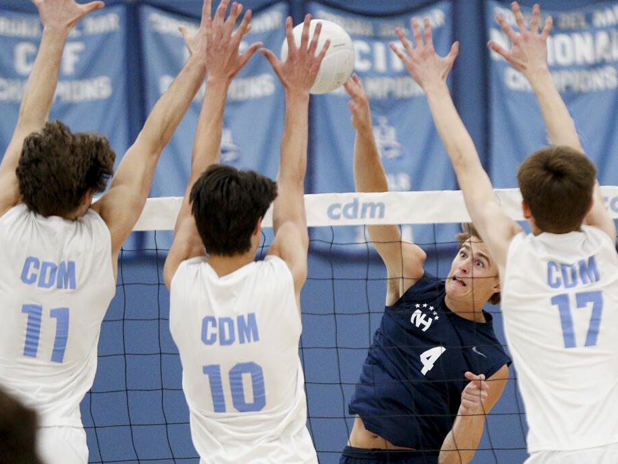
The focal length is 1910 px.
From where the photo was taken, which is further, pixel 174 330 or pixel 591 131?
pixel 591 131

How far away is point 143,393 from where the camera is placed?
1540 centimetres

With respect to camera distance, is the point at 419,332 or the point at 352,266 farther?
the point at 352,266

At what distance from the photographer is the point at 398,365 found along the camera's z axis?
914 cm

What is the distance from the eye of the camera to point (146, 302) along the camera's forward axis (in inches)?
611

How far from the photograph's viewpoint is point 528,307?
6.45 meters

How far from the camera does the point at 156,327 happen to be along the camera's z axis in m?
15.4

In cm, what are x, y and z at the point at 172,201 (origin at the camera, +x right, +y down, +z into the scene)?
(-61, -14, 859)

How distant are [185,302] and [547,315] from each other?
1221 millimetres

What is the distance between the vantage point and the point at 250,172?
6531mm

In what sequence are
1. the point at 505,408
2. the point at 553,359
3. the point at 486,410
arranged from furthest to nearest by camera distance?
the point at 505,408 → the point at 486,410 → the point at 553,359

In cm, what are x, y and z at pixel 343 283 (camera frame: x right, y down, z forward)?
(28, 42, 1568)

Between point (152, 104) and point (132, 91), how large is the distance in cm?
23

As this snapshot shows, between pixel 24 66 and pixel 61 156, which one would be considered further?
pixel 24 66

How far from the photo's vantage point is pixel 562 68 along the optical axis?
50.8ft

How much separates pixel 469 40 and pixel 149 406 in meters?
3.97

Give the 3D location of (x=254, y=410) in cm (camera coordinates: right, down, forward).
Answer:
(-18, 59, 638)

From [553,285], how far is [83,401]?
386 inches

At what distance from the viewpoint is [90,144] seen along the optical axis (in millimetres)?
7016

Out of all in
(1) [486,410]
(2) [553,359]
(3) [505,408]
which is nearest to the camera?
(2) [553,359]

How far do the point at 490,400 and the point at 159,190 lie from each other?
6954 millimetres

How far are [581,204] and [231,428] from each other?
1.41 meters

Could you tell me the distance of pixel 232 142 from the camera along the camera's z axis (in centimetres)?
1550
